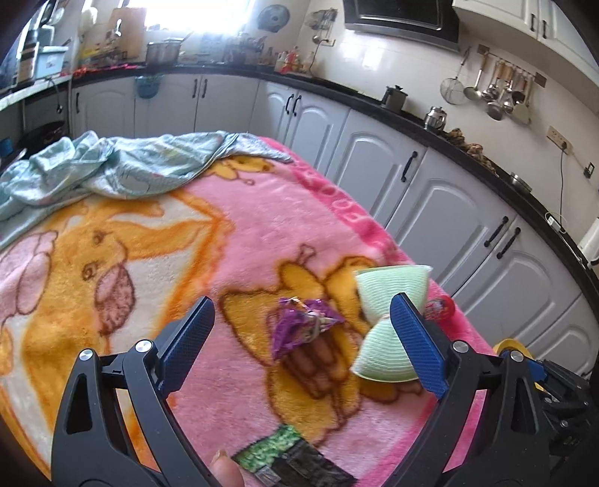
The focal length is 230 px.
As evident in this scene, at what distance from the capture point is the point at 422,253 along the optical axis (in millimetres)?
801

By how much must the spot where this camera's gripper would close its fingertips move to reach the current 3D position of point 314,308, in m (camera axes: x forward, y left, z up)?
(0.081, -0.014, -0.031)

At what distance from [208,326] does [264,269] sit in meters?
0.147

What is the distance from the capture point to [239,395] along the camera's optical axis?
5.65 inches

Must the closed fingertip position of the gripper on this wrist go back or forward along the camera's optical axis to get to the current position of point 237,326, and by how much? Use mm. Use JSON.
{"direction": "forward", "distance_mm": 60}

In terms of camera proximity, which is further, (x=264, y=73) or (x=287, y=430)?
(x=264, y=73)

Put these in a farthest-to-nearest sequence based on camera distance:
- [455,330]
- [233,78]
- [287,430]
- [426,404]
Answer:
1. [233,78]
2. [455,330]
3. [426,404]
4. [287,430]

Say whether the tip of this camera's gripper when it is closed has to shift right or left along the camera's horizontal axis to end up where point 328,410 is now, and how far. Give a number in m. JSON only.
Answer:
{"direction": "right", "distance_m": 0.024}

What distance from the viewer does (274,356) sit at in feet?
0.547

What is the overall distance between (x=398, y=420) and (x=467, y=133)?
1354mm

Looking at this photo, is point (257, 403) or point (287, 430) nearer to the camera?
point (287, 430)

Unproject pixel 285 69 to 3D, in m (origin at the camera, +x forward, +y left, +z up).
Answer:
(1.487, 0.111, 1.352)

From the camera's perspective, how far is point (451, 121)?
0.971 metres

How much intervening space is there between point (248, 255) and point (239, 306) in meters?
0.069

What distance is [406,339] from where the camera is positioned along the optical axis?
0.303 ft

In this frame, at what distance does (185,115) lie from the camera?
3.843 feet

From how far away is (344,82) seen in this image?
143.8 centimetres

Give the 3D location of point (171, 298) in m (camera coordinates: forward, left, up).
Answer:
(0.187, 0.120, -0.056)

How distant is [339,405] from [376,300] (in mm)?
109

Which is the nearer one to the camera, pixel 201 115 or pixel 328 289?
pixel 328 289

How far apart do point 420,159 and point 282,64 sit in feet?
4.883

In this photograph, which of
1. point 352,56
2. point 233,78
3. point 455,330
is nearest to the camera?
point 455,330

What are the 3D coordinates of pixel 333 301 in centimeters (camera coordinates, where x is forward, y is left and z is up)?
(24.3, -3.7, -6.8)

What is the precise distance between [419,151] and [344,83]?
113.7 centimetres

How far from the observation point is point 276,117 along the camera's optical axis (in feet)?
4.240

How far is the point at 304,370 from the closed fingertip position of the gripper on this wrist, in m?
0.091

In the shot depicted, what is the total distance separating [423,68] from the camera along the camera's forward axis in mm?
963
